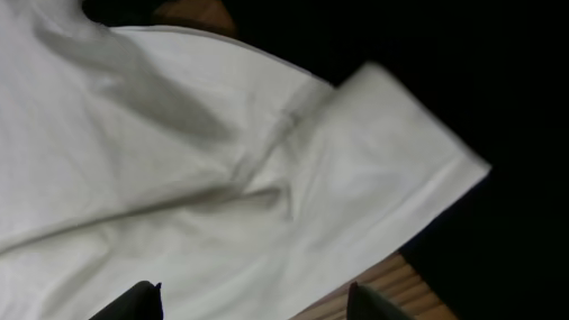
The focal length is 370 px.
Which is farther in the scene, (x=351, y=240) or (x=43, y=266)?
(x=43, y=266)

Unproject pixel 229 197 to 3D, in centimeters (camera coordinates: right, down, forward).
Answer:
(-3.0, 2.0, 19.9)

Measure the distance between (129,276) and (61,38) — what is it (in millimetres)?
149

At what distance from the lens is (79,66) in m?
0.188

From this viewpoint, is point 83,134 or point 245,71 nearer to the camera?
point 245,71

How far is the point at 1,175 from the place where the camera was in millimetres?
228

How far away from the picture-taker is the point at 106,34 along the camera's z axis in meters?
0.178

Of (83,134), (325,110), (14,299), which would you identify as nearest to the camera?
(325,110)

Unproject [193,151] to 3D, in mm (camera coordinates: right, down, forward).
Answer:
(-49, -5, 195)

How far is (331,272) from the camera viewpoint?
0.204 meters

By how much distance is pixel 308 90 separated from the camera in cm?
17.5

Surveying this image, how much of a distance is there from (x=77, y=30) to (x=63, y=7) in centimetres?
1.3

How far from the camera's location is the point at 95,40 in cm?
18.0

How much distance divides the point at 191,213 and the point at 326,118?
94mm

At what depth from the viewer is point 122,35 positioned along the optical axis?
17.7 cm

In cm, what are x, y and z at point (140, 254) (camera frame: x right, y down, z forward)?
(-9.1, 5.9, 22.1)

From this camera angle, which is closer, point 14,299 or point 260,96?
point 260,96

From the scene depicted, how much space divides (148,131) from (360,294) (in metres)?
0.149

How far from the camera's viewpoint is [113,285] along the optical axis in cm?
23.5

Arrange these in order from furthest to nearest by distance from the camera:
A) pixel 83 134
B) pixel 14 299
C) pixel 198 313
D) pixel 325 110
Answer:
pixel 14 299, pixel 198 313, pixel 83 134, pixel 325 110

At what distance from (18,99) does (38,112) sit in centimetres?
1.5

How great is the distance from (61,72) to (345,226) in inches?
6.89

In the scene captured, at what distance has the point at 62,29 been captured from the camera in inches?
7.12
